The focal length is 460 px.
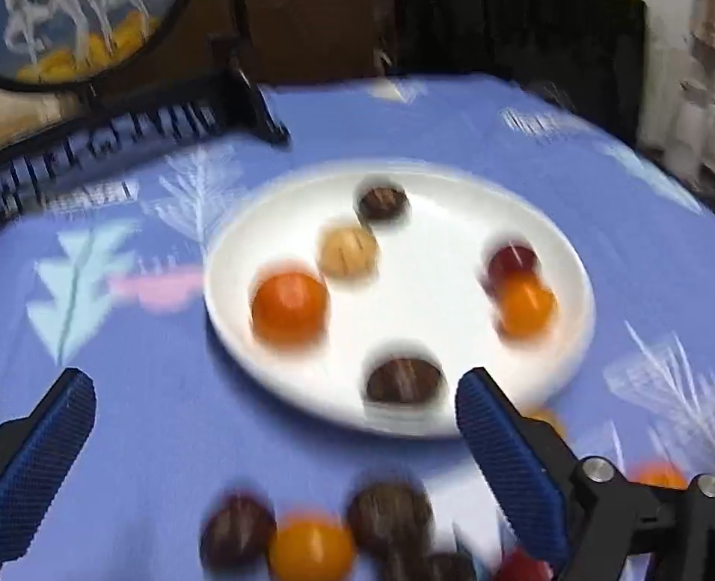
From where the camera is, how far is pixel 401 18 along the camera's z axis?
104.1 centimetres

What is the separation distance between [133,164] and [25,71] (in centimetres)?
17.0

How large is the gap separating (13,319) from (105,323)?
0.285ft

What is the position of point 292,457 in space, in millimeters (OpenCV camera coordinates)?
(-31, 86, 224)

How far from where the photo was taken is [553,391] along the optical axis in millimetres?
256

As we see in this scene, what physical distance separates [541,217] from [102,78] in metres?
0.43

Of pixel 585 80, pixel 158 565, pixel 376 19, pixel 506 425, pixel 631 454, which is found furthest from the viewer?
pixel 585 80

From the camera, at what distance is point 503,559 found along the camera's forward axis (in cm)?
17.3

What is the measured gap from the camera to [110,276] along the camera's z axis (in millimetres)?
323

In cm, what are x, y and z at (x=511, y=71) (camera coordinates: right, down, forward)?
(47.3, -61.1, 117.5)

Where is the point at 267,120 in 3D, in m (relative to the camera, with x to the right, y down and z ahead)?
(-0.102, -0.199, 0.506)

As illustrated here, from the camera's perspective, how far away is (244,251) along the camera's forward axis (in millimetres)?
317

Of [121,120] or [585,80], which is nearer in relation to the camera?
[121,120]

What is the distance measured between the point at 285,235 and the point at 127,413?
0.18 m

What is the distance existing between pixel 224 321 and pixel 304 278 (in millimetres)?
51

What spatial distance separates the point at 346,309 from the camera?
11.74 inches

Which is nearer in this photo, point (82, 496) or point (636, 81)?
point (82, 496)

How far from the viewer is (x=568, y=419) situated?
24.2 centimetres

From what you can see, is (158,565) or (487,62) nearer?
(158,565)

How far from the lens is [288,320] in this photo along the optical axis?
0.817ft

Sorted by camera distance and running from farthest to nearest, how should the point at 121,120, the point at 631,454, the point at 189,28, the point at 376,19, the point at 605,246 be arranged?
the point at 376,19, the point at 189,28, the point at 121,120, the point at 605,246, the point at 631,454

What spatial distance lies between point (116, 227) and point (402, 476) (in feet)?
1.08

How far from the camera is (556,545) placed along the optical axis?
2.59 inches
